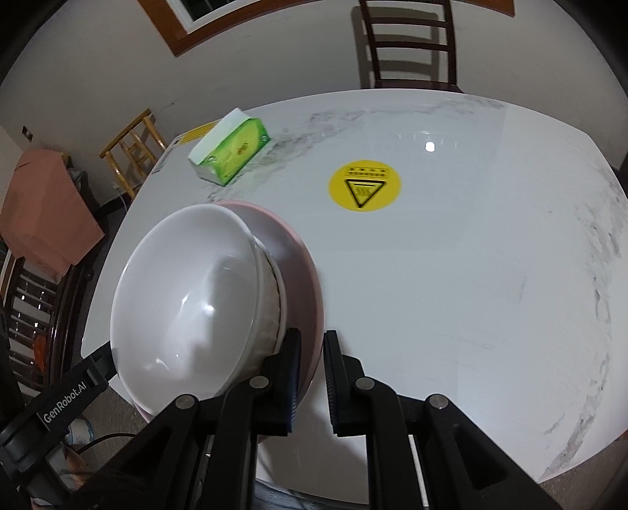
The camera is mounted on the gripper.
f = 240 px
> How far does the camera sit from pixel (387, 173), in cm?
30.2 cm
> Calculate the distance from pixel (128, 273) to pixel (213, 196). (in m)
0.295 m
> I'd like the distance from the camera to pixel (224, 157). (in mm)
354 mm
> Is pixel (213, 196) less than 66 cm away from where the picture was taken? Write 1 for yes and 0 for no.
1
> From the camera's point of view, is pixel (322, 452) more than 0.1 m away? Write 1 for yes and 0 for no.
1
